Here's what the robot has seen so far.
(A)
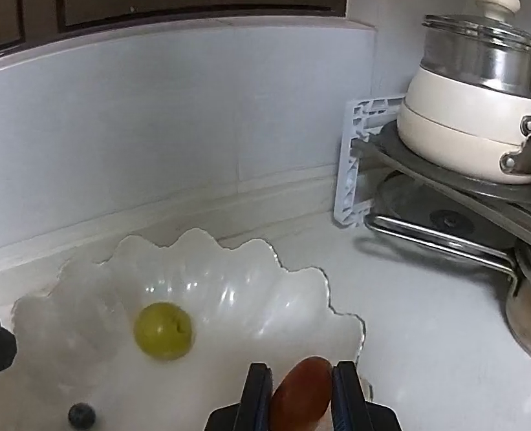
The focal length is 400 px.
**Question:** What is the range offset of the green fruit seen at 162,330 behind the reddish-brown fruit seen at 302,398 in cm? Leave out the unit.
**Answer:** 19.8

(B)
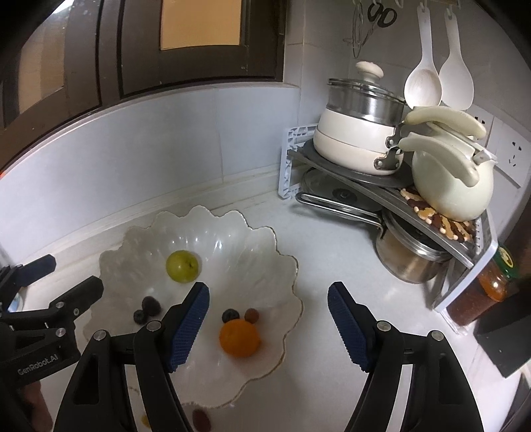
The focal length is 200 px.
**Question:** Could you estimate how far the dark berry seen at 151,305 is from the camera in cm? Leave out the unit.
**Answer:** 22.1

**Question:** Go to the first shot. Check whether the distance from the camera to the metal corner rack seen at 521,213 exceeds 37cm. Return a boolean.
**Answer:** False

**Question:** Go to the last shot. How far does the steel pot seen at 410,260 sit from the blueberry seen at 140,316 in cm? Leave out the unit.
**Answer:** 40.4

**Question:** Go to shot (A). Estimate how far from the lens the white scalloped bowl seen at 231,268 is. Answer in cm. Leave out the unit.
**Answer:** 34.8

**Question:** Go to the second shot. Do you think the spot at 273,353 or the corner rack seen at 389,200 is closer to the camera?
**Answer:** spot at 273,353

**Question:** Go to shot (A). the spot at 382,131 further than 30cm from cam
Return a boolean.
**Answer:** True

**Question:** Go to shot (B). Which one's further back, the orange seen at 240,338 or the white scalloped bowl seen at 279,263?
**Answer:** white scalloped bowl

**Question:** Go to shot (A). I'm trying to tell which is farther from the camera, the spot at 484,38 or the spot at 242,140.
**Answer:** spot at 242,140

